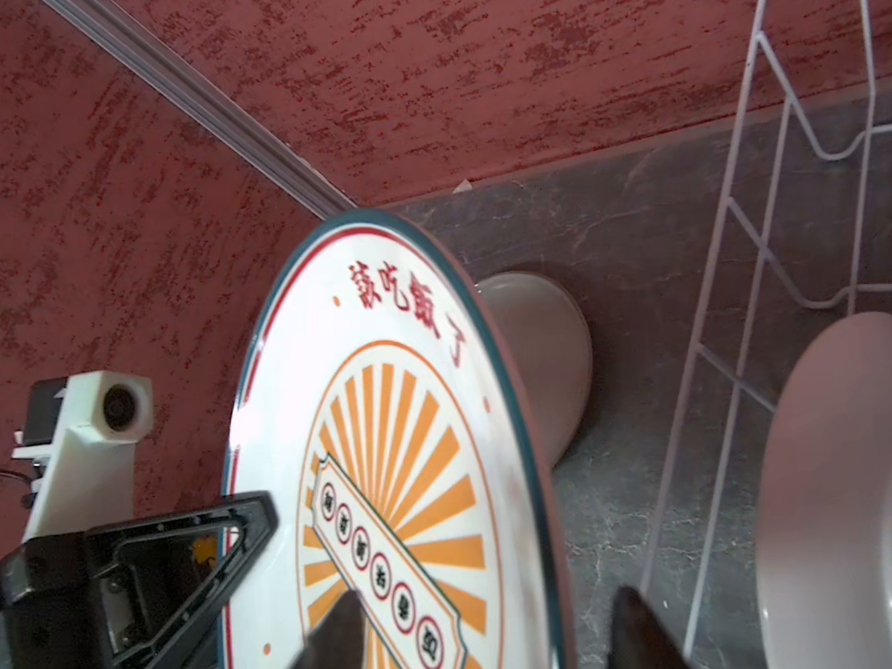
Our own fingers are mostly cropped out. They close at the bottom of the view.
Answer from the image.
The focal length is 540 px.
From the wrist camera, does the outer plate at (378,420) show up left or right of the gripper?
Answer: left
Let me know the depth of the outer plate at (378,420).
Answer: around 0.173 meters
